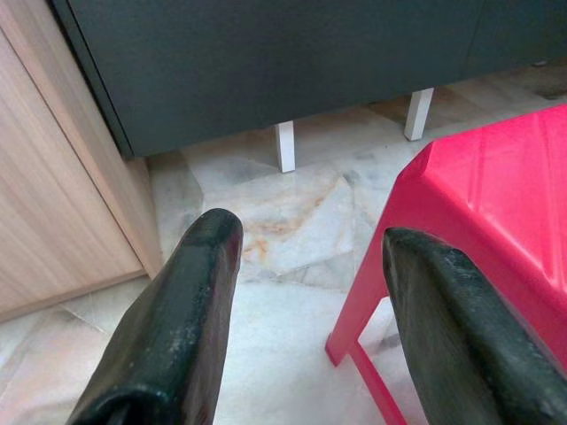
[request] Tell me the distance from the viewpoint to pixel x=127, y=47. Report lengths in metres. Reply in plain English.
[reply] From the lens, pixel x=127, y=47 is about 0.56 metres away.
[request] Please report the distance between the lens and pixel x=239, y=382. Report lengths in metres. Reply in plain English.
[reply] Looking through the camera, pixel x=239, y=382 is about 0.61 metres away.
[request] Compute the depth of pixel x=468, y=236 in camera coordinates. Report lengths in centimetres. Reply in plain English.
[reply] In this image, the depth of pixel x=468, y=236 is roughly 26 centimetres.
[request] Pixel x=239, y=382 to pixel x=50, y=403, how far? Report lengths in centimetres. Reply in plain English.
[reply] In the real scene, pixel x=239, y=382 and pixel x=50, y=403 are separated by 31 centimetres, point to point.
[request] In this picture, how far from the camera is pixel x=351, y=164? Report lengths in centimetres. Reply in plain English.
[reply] Seen from the camera, pixel x=351, y=164 lies at a depth of 99 centimetres.
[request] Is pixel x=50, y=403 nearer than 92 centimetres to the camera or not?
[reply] Yep
